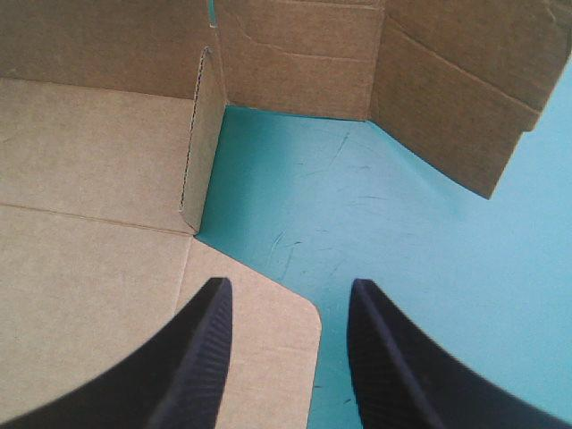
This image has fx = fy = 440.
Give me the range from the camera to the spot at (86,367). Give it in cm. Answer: The z-distance from the camera to the spot at (86,367) is 29.0 centimetres.
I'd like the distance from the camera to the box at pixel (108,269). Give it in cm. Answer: The distance from the camera to the box at pixel (108,269) is 30.5 centimetres.
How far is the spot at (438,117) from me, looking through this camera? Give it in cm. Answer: In this image, the depth of the spot at (438,117) is roughly 26.6 centimetres.
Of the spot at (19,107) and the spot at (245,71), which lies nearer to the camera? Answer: Looking at the spot at (19,107) and the spot at (245,71), what sits nearer the lens is the spot at (245,71).
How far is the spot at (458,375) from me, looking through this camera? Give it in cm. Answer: The camera sees the spot at (458,375) at a depth of 7.5 centimetres.
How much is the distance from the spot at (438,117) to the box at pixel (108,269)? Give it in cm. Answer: Going straight from the spot at (438,117) to the box at pixel (108,269) covers 23.8 centimetres.
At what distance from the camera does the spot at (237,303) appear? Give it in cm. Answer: The distance between the lens and the spot at (237,303) is 29.1 centimetres.
